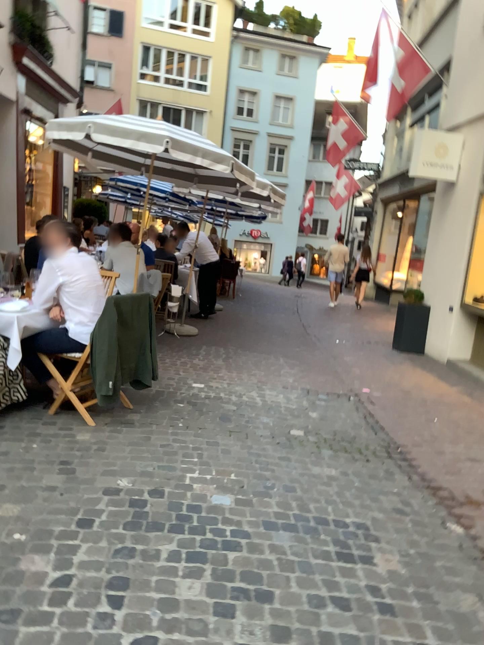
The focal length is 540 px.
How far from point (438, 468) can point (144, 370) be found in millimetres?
2191

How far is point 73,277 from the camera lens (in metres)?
3.73

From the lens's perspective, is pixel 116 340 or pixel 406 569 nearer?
pixel 406 569

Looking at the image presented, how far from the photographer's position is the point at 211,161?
4.51 meters

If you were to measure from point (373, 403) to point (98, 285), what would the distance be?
271cm

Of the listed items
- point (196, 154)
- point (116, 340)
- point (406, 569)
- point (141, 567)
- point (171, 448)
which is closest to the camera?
point (141, 567)

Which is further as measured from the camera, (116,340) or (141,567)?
(116,340)

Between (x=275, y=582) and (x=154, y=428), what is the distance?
64.8 inches

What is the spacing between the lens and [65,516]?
2445 millimetres

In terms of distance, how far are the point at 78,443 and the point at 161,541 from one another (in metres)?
1.13

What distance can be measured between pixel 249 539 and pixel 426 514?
1141 millimetres

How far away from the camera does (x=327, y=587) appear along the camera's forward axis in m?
2.19

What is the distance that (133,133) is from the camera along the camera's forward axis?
4.26 metres

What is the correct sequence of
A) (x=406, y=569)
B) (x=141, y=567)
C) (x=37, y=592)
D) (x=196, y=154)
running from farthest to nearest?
(x=196, y=154)
(x=406, y=569)
(x=141, y=567)
(x=37, y=592)

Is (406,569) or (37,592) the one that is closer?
(37,592)

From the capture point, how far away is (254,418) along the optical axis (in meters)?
4.13

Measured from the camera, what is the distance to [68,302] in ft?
12.2

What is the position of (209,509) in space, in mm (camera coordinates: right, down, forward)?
(-157, 957, 2662)

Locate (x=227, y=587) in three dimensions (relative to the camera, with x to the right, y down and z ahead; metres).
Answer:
(-0.06, 1.06, 2.10)

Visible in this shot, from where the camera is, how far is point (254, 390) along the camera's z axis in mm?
4852

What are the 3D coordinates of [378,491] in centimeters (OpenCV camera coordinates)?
(81, 104, 318)

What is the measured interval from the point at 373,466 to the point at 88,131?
3.36 metres

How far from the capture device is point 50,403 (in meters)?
3.77
